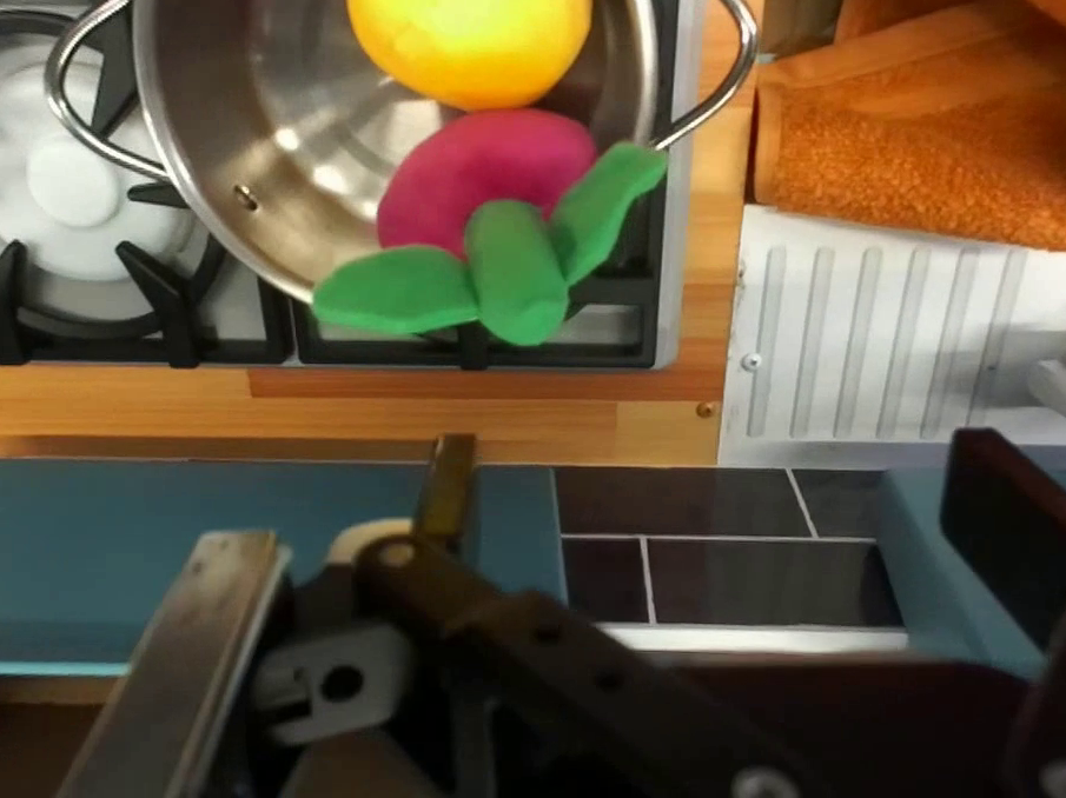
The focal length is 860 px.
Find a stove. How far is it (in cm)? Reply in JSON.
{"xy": [72, 270], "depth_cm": 31.6}
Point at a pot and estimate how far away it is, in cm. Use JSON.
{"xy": [286, 128], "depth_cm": 26.0}
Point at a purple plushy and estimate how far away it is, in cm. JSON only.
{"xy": [511, 154], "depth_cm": 21.7}
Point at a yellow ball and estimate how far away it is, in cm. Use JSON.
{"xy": [469, 17], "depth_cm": 20.4}
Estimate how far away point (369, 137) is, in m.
0.273
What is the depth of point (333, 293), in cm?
18.8
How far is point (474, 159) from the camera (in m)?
0.219
